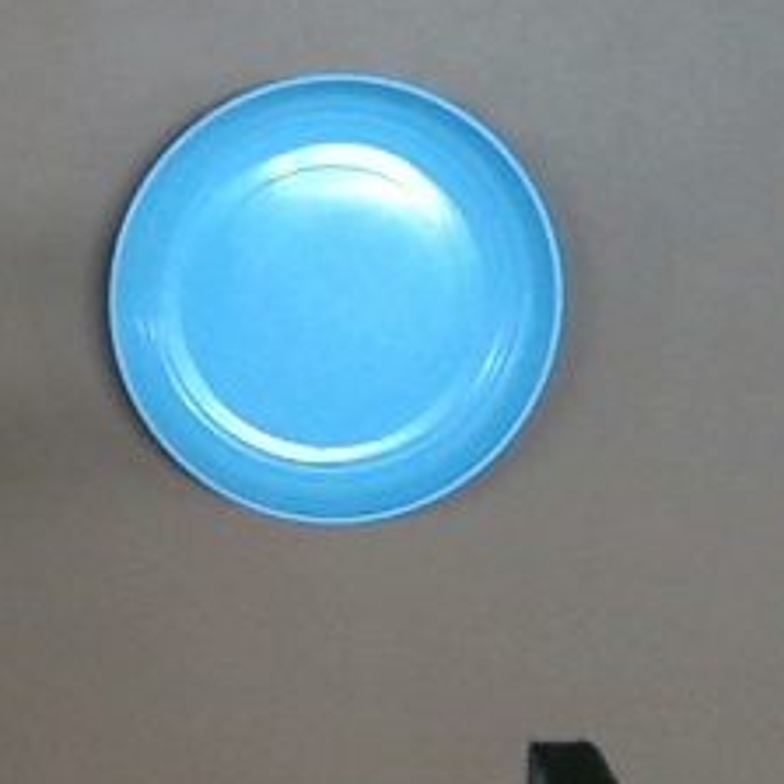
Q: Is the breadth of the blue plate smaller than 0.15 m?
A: No.
